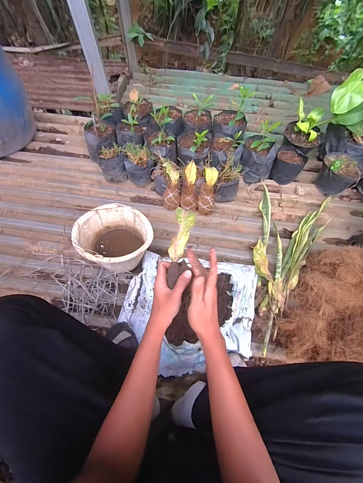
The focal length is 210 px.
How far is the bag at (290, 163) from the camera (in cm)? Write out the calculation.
Opposite edges: (297, 149), (275, 182)
Actual span ≈ 19.1 cm
Span in the image = √((297 − 275)² + (182 − 149)²) = 40 px
Distance = focal length × actual span ÷ span in the image = 210 × 19.1 ÷ 40 = 100.3 cm
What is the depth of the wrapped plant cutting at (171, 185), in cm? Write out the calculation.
Opposite edges: (171, 162), (171, 210)
Actual span ≈ 20.5 cm
Span in the image = 210 − 162 = 48 px
Distance = focal length × actual span ÷ span in the image = 210 × 20.5 ÷ 48 = 89.7 cm
